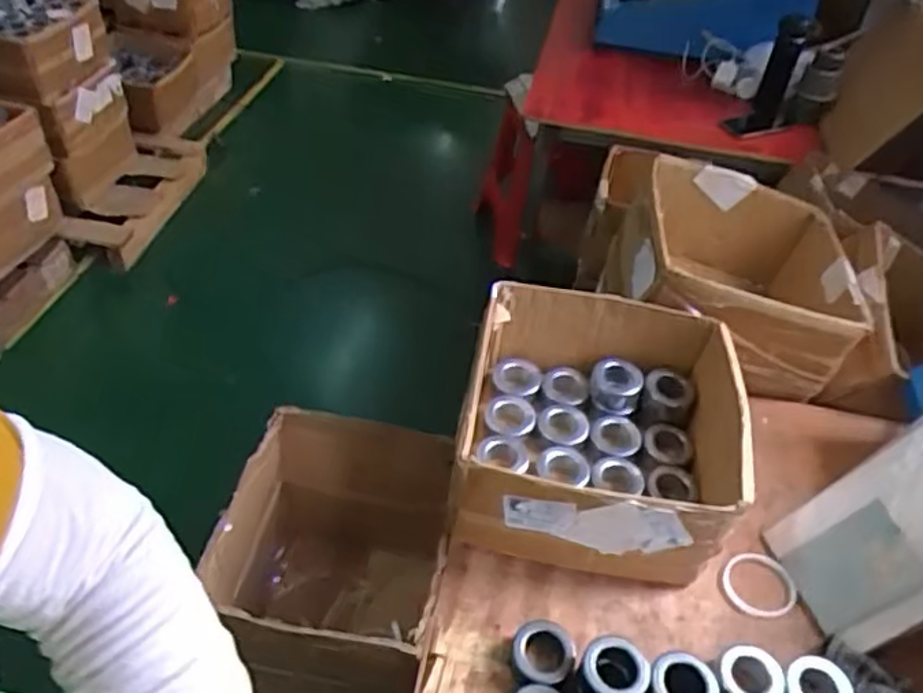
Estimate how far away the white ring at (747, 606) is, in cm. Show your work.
Endpoints: (720, 586), (795, 586)
Physical size ≈ 9.2 cm
Size in pixels = 795 − 720 = 75 px
Focal length ≈ 760 px
Distance from the camera = focal length × physical size ÷ size in pixels = 760 × 9.2 ÷ 75 = 93.2 cm
